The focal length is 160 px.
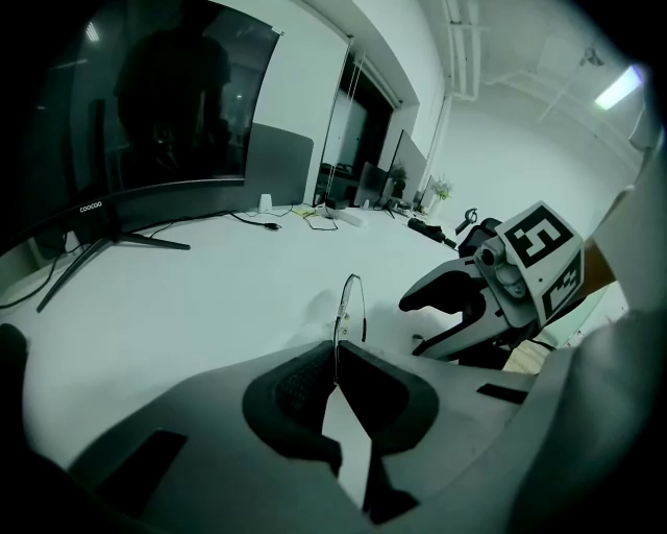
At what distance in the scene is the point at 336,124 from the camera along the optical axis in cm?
100.1

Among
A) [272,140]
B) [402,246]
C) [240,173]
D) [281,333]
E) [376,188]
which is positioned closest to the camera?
[281,333]

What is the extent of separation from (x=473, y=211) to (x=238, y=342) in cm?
244.7

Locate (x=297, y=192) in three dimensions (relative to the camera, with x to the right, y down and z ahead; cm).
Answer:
(-13.3, -27.1, 54.1)

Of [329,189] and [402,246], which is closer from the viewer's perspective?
[402,246]

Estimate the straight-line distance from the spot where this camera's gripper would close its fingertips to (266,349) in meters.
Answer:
0.10

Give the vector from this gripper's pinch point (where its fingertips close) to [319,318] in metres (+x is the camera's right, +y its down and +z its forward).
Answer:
(-0.027, 0.017, 0.092)

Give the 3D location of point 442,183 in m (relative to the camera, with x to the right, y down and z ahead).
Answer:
(0.788, -0.602, 0.930)

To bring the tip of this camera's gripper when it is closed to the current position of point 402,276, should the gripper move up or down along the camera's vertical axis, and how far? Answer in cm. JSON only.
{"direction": "up", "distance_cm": 2.9}

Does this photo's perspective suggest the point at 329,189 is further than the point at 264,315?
Yes

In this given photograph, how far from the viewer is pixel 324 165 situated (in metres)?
1.02

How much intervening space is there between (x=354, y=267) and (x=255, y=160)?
396mm

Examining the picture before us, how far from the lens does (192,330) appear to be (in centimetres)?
13.6

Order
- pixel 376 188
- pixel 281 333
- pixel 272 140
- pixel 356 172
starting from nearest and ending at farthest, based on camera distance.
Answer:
1. pixel 281 333
2. pixel 272 140
3. pixel 376 188
4. pixel 356 172

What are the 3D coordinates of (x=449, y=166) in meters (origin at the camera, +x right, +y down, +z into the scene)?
(1.816, -1.562, 1.887)

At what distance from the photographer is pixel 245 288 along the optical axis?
8.25 inches

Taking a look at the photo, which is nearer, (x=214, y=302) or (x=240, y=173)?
(x=214, y=302)

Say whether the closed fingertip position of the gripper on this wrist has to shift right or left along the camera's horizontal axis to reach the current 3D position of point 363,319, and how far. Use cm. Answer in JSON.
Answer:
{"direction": "right", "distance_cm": 3.4}

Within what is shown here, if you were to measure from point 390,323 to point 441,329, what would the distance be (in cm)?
9.7

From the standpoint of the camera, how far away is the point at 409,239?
60.9 cm

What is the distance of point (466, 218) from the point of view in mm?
1560

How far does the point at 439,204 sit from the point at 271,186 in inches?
46.05

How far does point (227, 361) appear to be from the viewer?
12.7 cm

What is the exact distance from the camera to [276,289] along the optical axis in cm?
22.5

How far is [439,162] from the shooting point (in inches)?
77.00

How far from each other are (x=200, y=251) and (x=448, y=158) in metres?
3.11

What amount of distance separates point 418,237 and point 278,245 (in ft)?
2.09
